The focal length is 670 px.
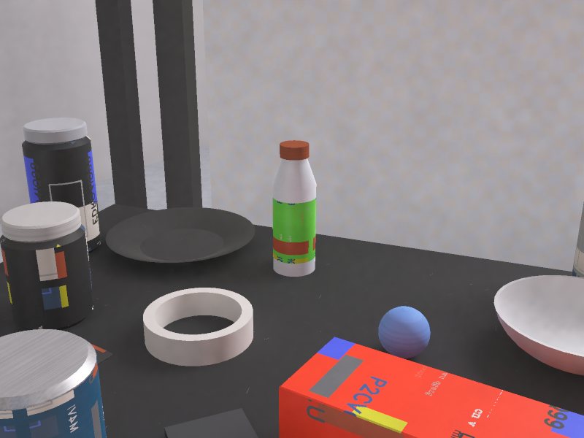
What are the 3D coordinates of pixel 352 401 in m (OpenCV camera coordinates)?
(0.035, 0.108, 0.394)

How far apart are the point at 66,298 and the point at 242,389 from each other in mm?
186

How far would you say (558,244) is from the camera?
101.4 cm

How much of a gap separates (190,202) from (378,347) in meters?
2.087

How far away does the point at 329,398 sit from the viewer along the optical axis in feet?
1.305

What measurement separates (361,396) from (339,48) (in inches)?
29.10

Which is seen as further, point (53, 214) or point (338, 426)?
point (53, 214)

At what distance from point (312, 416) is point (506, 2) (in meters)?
0.732

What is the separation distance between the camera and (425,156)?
3.429 feet

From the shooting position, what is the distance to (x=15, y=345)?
1.226 feet

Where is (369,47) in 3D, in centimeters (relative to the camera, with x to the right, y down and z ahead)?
(11.7, -26.2, 102.1)

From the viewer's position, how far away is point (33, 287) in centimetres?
57.9

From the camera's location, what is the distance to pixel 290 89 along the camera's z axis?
109.1cm

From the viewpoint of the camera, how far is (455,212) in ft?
3.468

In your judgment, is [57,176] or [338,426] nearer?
[338,426]

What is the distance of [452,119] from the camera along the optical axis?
1.010 m

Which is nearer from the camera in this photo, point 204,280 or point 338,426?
point 338,426
